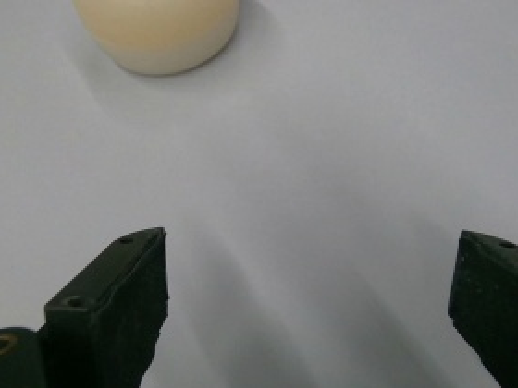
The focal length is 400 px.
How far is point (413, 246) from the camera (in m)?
0.132
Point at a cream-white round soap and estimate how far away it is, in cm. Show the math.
Location: (160, 36)
Edge pixels: (95, 36), (230, 36)
Apparent size = 230 - 95 = 135 px
Physical size ≈ 5.3 cm
Depth = focal length * physical size / apparent size = 400 * 5.3 / 135 = 15.7 cm
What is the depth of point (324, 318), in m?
0.124
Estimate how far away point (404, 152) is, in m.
0.147
